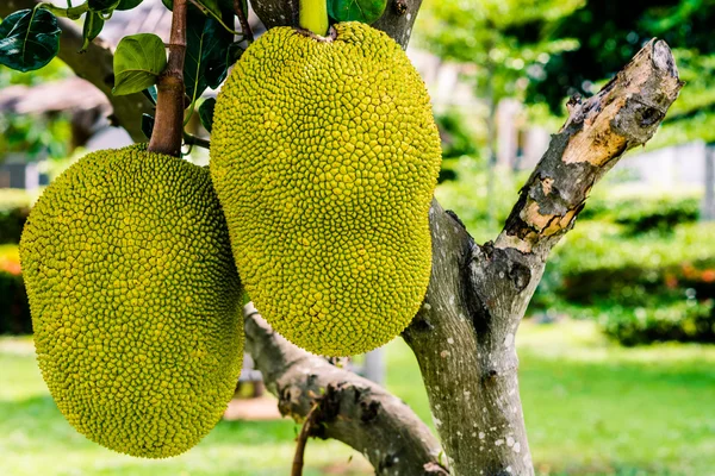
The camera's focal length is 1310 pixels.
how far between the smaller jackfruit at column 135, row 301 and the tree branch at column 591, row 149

60 centimeters

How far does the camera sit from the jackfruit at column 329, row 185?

138 centimeters

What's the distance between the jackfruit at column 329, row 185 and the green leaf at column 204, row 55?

32 centimeters

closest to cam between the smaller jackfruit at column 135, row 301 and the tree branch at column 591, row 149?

the smaller jackfruit

